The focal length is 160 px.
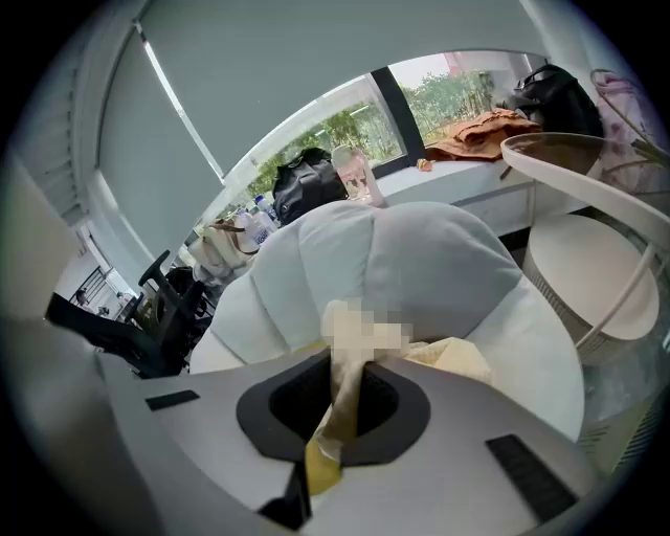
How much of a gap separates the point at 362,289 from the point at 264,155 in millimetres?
972

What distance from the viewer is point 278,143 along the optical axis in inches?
27.17

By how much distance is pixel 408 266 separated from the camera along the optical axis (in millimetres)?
222

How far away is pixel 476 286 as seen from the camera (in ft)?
0.514

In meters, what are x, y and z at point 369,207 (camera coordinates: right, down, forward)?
(0.075, -0.146, 0.356)

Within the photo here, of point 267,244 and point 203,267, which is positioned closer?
point 267,244

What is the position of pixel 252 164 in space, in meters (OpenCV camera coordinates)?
(-0.544, -0.676, 0.841)

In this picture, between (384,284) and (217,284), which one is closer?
(384,284)

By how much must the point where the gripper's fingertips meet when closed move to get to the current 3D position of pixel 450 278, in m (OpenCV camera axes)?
(0.152, -0.041, 0.071)

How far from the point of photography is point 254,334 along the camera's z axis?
17.65 inches

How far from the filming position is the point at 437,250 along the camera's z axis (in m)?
0.191

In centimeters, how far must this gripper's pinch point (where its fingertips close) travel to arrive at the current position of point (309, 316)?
34.5

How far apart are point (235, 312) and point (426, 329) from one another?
547 millimetres

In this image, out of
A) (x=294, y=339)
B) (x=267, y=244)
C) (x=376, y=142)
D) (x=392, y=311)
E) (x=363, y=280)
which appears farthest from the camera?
(x=376, y=142)

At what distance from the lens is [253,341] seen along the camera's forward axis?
1.443ft

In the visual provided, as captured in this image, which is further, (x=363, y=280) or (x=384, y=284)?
(x=363, y=280)

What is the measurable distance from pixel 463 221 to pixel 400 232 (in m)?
0.097

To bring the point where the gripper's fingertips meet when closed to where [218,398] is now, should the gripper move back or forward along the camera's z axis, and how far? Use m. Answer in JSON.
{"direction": "back", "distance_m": 0.065}

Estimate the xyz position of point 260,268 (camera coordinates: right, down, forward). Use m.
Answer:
(-0.259, -0.003, 0.501)

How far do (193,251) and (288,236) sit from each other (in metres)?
0.616

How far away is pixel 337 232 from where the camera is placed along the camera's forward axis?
0.352 metres

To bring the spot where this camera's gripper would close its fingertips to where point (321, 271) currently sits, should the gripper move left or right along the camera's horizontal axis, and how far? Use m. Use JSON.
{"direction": "left", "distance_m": 0.030}

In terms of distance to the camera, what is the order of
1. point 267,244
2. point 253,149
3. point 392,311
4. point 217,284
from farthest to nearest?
1. point 217,284
2. point 253,149
3. point 267,244
4. point 392,311

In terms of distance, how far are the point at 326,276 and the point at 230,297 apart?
1.266 ft

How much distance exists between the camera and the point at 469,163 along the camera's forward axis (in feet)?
1.139

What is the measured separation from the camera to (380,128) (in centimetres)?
59.0

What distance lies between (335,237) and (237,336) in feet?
1.453
